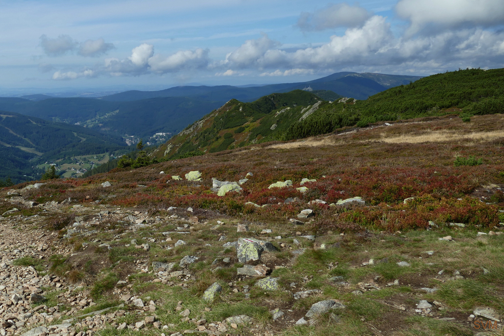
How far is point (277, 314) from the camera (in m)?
5.512
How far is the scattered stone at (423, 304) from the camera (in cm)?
494.1
